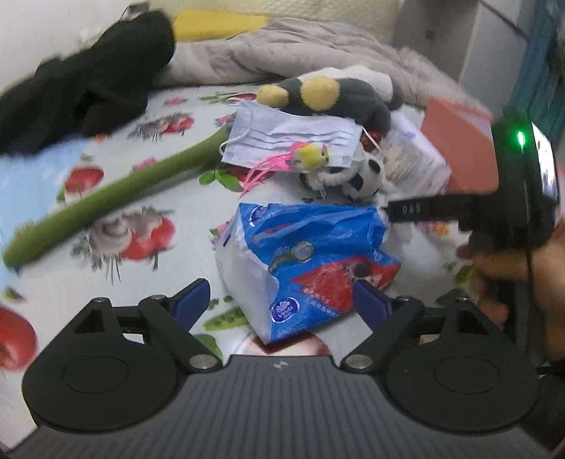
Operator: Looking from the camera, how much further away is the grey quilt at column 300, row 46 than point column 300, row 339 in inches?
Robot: 16.5
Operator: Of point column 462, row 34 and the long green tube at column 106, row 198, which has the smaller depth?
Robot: long green tube at column 106, row 198
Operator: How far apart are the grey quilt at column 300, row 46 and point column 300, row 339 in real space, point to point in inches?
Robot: 27.9
